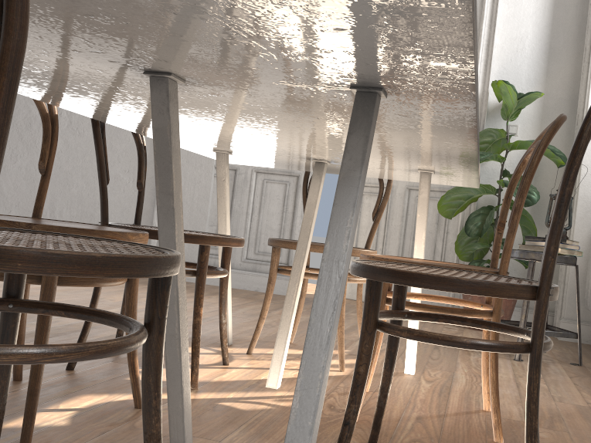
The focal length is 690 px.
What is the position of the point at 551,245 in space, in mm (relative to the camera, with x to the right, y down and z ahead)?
(470, 45, 1232)

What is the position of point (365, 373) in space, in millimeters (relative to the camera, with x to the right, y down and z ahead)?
(139, 300, 1344)

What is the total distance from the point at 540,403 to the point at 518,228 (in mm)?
2455

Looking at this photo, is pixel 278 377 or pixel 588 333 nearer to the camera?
pixel 278 377

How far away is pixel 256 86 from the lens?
4.05ft

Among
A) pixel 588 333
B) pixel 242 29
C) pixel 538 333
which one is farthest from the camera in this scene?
pixel 588 333

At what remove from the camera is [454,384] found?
248 centimetres

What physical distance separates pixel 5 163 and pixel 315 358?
5.33 meters

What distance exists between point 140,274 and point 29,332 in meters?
1.96

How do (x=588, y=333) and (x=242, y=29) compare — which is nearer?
(x=242, y=29)

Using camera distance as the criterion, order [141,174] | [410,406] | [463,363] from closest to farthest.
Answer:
1. [410,406]
2. [141,174]
3. [463,363]

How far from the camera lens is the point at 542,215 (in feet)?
15.0

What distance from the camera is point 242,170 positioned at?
518cm

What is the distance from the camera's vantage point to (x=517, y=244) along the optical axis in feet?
15.1

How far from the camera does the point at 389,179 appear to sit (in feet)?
9.34

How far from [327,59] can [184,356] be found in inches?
28.9

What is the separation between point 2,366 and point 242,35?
672mm

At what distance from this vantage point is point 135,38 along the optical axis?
3.27 ft

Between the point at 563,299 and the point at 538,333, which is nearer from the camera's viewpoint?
the point at 538,333

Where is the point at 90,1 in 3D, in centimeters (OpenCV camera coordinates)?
(-25, -27, 85)

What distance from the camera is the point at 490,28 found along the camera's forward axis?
15.4ft

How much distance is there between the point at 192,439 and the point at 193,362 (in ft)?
1.58

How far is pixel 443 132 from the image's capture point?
1.48 meters
